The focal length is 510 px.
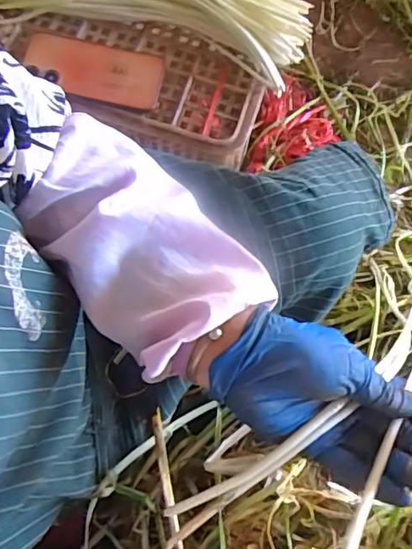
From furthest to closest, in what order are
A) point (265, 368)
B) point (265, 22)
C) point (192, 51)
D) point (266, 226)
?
point (192, 51)
point (265, 22)
point (266, 226)
point (265, 368)

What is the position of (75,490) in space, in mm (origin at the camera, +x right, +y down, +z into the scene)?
(-101, 167, 411)

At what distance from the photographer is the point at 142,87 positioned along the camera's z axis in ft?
1.961

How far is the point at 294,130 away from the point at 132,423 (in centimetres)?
58.8

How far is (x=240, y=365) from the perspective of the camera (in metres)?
0.286

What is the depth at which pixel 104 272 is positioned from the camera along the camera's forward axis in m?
0.313

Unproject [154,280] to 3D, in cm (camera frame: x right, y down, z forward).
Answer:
(-3.0, 0.3, 30.7)

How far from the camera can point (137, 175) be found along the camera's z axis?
0.325 m

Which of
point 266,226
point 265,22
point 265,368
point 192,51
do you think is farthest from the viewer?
point 192,51

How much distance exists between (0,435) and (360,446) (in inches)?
8.04

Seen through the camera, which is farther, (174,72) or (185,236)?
(174,72)

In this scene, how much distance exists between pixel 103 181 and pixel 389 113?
736 millimetres

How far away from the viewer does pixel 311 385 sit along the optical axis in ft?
0.935

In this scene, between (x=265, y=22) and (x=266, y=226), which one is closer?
(x=266, y=226)

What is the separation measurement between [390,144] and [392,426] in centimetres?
68.7

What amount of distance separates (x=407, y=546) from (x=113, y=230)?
317 mm

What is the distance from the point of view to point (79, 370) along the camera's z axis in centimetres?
40.7

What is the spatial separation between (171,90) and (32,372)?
16.68 inches

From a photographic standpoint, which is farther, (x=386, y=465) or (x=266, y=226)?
(x=266, y=226)

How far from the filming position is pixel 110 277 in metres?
0.314

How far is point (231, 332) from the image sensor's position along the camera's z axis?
0.956 ft

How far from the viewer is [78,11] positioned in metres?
0.602

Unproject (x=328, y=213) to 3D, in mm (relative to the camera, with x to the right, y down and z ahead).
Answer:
(100, -50, 414)
